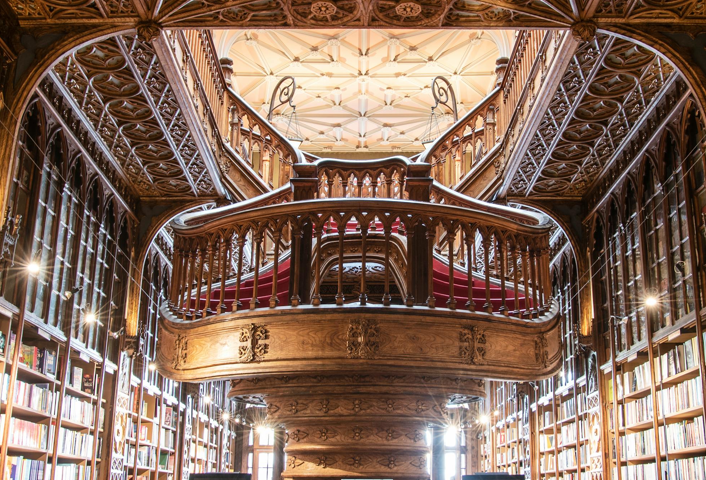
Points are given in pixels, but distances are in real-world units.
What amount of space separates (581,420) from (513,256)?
4812mm

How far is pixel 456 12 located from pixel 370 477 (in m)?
3.75

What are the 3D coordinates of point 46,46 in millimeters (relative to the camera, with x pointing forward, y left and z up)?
(6423, 2523, 1598)

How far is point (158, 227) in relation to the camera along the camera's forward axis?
988 cm

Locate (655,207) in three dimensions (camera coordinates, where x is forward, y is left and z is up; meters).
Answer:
(7.87, -3.11, 0.33)

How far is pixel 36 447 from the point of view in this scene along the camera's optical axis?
23.2 feet

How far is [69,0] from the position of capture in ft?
20.1

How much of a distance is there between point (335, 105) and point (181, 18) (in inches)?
468

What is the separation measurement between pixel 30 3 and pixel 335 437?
420 cm

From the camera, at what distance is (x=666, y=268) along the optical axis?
24.7 ft

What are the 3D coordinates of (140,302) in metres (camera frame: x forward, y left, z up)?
(10.05, 2.76, -0.81)

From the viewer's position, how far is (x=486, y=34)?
16.2 m

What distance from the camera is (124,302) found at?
376 inches

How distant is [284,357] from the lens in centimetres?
525

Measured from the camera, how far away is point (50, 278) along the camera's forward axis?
7411 millimetres

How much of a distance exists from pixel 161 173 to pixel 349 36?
847 centimetres

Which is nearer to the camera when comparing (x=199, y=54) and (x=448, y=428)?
(x=448, y=428)

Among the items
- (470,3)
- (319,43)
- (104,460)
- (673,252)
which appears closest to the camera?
(470,3)

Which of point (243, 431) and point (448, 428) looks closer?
point (448, 428)

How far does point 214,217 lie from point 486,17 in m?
2.77

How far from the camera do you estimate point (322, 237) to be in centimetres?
612

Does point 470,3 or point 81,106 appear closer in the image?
point 470,3

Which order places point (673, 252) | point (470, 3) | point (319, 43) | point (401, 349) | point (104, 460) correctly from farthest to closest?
point (319, 43)
point (104, 460)
point (673, 252)
point (470, 3)
point (401, 349)
